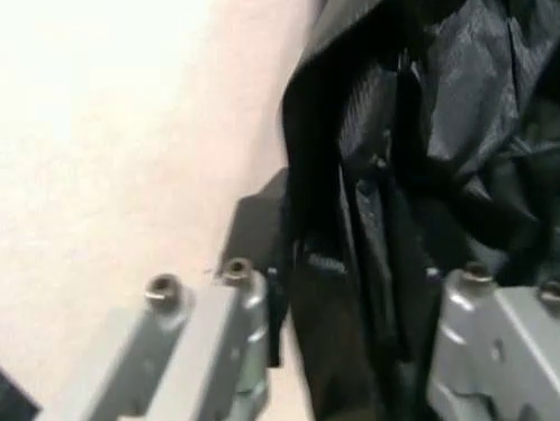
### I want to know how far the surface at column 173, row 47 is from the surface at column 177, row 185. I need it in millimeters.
approx. 80mm

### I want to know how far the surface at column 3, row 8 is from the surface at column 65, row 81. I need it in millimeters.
approx. 39mm

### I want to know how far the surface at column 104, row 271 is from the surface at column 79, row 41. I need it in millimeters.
approx. 160mm

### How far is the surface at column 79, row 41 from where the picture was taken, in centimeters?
approx. 21.6cm

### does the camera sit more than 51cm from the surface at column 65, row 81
nope

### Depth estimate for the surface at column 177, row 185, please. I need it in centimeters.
approx. 26.8cm

